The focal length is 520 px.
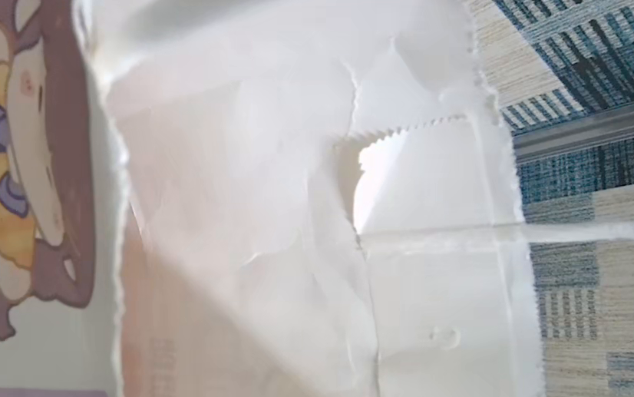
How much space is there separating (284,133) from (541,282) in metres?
0.80

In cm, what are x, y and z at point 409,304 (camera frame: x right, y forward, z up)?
(3.6, 24.6, -4.3)

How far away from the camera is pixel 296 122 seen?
21.8 centimetres

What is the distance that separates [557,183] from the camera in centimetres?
97.0

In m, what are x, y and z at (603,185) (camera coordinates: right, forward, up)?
(0.377, 0.934, 0.009)

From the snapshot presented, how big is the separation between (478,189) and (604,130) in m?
0.79

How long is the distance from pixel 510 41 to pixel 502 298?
608 mm

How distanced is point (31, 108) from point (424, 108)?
0.529 feet

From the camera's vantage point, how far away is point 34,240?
8.2 cm

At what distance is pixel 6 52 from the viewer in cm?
8.3

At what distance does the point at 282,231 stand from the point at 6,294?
0.509ft

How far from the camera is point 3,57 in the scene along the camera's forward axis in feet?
0.28

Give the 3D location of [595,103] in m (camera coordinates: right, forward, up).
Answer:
(0.357, 0.922, 0.116)

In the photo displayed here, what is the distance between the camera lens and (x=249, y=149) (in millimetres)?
219

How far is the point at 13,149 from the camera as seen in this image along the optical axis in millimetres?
83

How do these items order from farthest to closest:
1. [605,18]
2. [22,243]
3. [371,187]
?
[605,18], [371,187], [22,243]

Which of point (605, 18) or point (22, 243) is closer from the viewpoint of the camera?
point (22, 243)

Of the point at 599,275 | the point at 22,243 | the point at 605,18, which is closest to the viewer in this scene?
the point at 22,243

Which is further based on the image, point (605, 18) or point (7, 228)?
point (605, 18)

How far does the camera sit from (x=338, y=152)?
0.23m

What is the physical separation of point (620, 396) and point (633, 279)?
0.480 feet

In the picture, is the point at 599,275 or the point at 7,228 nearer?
the point at 7,228

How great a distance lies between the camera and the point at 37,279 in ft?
0.27
